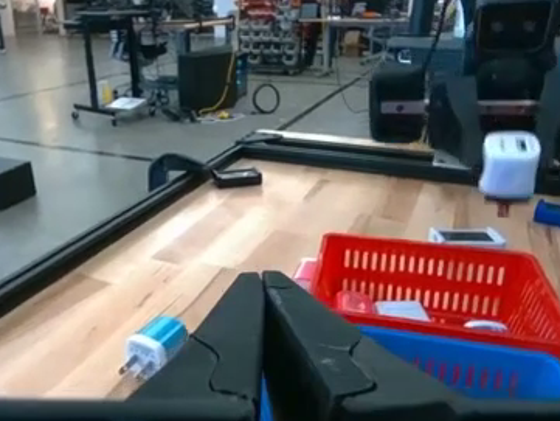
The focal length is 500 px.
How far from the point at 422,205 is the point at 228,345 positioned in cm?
57.9

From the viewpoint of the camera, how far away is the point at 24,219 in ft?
8.129

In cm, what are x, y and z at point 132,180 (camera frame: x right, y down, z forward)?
(-90.2, -18.0, 298.2)

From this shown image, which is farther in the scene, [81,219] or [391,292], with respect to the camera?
[81,219]

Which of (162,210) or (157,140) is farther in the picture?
(157,140)

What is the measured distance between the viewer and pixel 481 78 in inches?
14.84

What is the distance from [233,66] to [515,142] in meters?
4.206

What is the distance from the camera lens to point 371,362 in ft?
0.224

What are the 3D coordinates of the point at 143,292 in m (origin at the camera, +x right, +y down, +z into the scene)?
(-0.120, 0.072, 0.430)

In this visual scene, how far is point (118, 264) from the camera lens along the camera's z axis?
474 millimetres

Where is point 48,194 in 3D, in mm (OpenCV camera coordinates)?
(-1339, -89, 2764)

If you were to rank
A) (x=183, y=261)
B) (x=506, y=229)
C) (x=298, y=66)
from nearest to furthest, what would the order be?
(x=183, y=261) → (x=506, y=229) → (x=298, y=66)

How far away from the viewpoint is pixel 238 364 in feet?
0.216

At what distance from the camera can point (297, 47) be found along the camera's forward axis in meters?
5.033

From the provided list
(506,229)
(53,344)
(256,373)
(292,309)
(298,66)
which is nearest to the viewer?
(256,373)

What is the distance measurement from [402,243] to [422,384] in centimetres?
35.1

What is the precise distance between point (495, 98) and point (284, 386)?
347 millimetres

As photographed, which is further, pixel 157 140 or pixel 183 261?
pixel 157 140

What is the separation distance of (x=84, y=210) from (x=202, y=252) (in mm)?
2296

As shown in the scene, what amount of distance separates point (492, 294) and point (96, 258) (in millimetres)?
350

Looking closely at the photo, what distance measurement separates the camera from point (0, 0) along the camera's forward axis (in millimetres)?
5145

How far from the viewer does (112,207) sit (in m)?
2.611

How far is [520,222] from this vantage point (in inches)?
23.02
